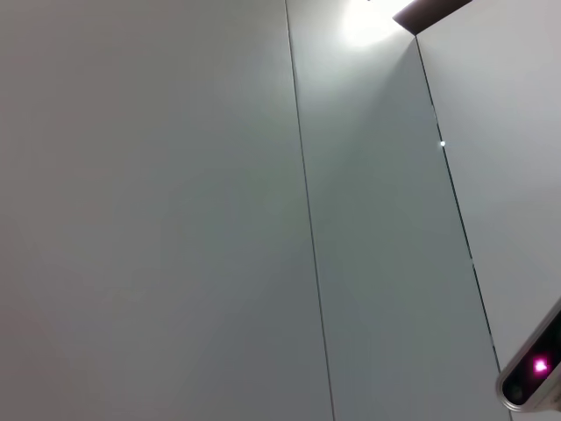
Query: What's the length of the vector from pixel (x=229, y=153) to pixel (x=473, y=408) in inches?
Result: 20.7 inches
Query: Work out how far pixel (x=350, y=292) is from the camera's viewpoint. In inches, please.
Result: 27.3 inches
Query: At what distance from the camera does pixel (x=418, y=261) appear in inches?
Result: 32.3 inches
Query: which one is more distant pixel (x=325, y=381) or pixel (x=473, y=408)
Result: pixel (x=473, y=408)
